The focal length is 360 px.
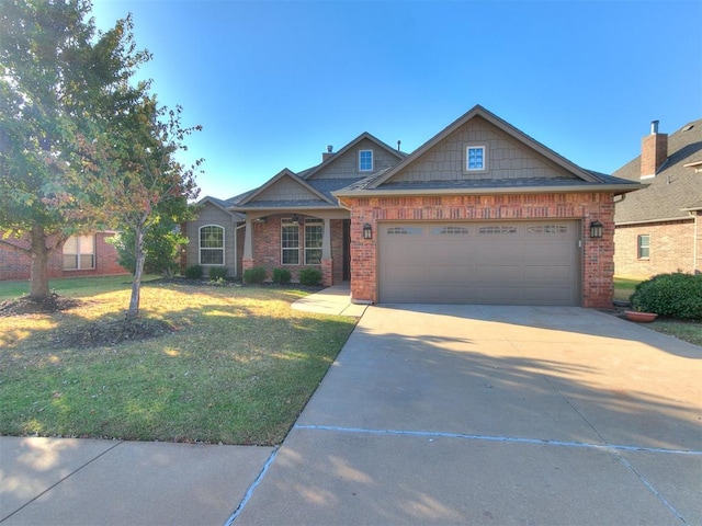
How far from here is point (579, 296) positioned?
9.46 m

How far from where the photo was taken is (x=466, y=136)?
10.1 m

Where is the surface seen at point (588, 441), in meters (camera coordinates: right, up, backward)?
(2.00, -1.50, -3.05)

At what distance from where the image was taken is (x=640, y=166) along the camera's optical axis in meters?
21.4

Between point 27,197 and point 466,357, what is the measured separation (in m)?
7.81

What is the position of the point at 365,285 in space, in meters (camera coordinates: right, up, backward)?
(0.41, -0.62, -10.04)

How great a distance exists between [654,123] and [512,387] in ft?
76.8

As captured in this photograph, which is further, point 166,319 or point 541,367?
point 166,319

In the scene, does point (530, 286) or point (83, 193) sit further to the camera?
point (530, 286)

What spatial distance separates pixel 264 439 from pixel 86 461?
1302 mm

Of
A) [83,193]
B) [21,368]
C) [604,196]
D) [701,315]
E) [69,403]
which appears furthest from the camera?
[604,196]

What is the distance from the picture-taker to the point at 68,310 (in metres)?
8.70

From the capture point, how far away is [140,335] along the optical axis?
20.6 ft

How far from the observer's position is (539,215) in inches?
369

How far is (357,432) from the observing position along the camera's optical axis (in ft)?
10.5

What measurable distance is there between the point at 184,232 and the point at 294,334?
12.5 meters

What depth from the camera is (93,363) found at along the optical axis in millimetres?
4883

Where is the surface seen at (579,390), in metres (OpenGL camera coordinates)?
(2.59, -1.44, -4.11)

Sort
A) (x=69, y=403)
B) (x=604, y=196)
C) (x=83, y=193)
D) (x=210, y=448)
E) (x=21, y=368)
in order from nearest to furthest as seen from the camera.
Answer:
(x=210, y=448) < (x=69, y=403) < (x=21, y=368) < (x=83, y=193) < (x=604, y=196)

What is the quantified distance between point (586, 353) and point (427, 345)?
235 centimetres

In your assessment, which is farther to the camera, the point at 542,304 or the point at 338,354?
the point at 542,304

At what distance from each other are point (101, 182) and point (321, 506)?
5977 mm

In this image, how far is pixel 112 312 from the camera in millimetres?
8297
